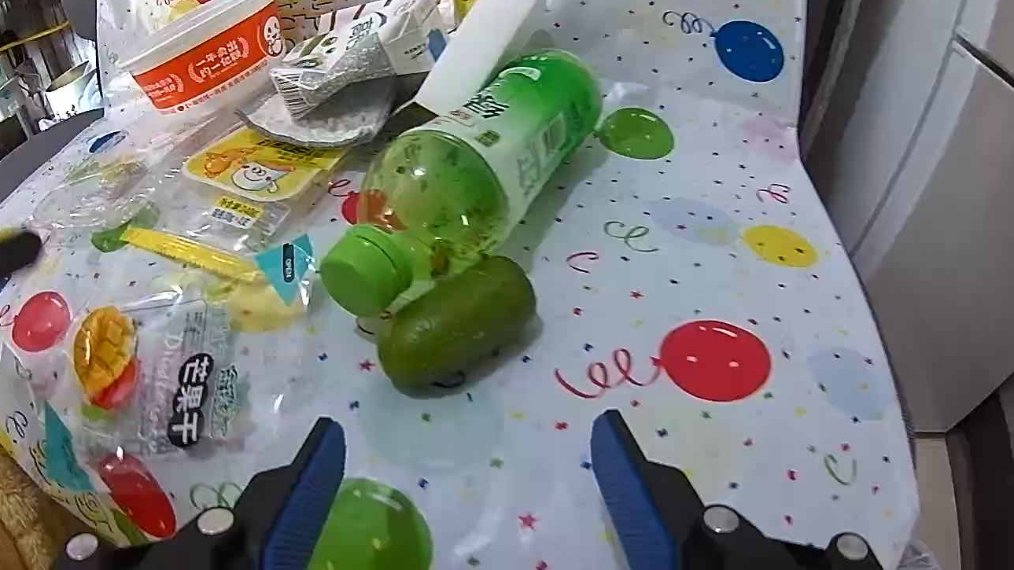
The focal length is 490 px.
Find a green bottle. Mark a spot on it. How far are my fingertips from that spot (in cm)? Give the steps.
Where the fingertips would meet: at (469, 442), depth: about 12.9 cm
Green bottle: at (451, 187), depth: about 18.5 cm
Forward = object depth - fingertip depth = 18.5 - 12.9 = 5.6 cm
Right of the fingertips: about -0.7 cm
Down from the fingertips: about -8.4 cm
Straight-line distance = sqrt(forward^2 + right^2 + down^2) = sqrt(5.6^2 + (-0.7)^2 + (-8.4)^2) = 10.1 cm
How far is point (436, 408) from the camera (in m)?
0.17
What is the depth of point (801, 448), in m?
0.15
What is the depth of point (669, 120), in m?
0.30
